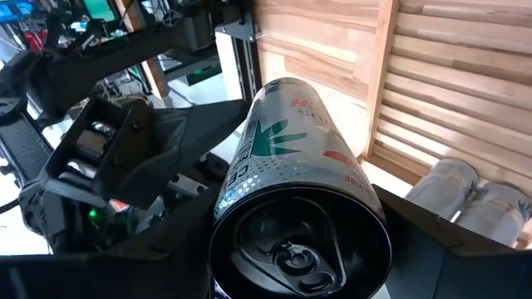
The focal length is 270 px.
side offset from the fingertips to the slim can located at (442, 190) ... 0.21 meters to the right.
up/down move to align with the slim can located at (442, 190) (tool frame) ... 0.11 meters down.
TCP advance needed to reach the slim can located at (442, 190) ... 0.21 meters.
